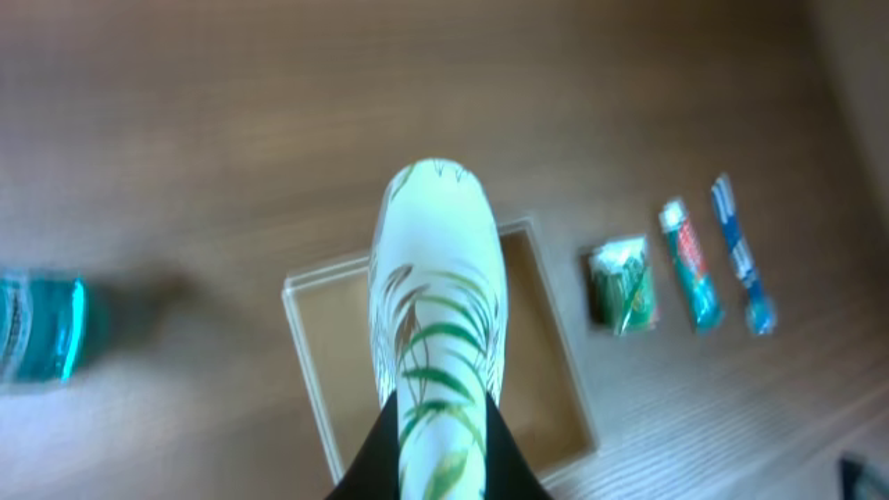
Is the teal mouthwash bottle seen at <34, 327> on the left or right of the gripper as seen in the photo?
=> left
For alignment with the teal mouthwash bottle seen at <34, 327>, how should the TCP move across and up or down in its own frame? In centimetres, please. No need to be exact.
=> left: 25, down: 9
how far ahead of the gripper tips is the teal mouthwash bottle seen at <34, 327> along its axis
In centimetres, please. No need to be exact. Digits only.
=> 15
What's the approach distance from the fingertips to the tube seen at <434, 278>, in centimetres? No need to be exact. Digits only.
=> 3
